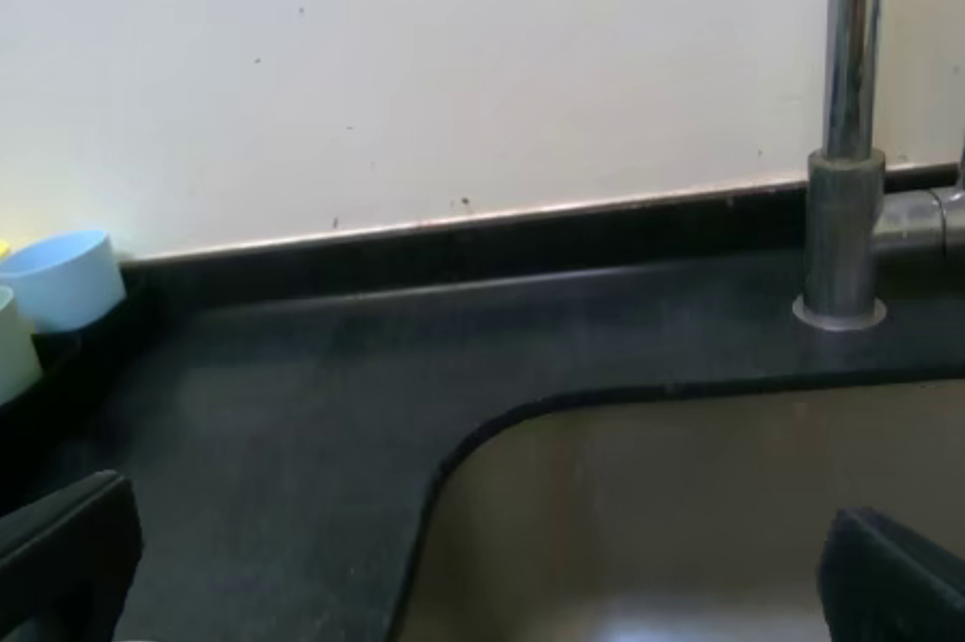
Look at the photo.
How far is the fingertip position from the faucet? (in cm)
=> 34.2
